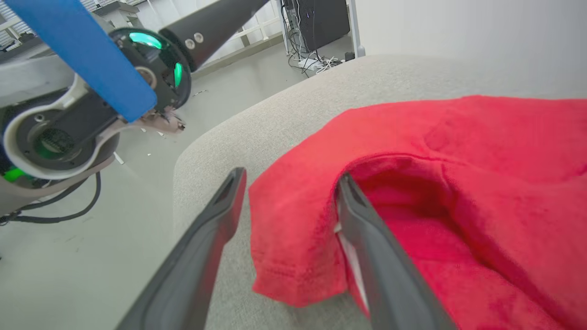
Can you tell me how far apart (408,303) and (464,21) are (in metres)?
0.737

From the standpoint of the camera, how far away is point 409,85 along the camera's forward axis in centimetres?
32.0

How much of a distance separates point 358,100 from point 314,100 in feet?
0.228

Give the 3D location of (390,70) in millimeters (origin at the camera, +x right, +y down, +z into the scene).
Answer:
(168, -155, 381)

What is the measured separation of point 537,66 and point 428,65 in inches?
12.20

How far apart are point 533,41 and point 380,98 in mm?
435

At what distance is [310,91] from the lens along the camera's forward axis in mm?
379

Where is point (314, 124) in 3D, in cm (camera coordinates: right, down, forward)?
(2.8, -4.7, 28.7)

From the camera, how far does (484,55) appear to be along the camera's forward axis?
0.533 meters

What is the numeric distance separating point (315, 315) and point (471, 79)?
34.9 cm

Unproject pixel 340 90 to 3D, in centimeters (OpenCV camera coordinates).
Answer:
(7.7, -11.3, 35.8)

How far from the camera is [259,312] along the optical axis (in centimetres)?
13.8

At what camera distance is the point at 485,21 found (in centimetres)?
49.9

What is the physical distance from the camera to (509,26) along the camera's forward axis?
18.27 inches

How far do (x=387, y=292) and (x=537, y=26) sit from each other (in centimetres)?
66.7

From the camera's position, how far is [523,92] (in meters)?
0.244

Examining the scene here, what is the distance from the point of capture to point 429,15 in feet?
2.001

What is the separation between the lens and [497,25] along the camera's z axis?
0.484 metres
